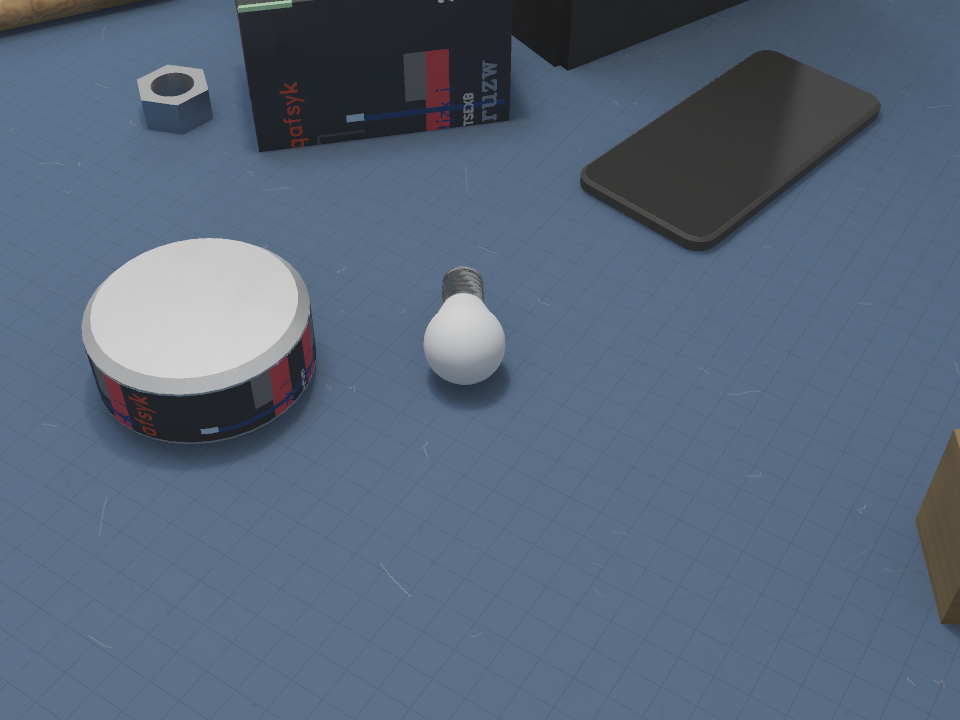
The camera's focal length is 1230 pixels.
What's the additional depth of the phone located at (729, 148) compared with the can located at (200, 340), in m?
0.129 meters.
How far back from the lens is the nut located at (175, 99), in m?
0.589 meters.
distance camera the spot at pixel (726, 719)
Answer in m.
0.383 meters.
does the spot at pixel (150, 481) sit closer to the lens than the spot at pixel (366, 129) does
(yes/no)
Yes.
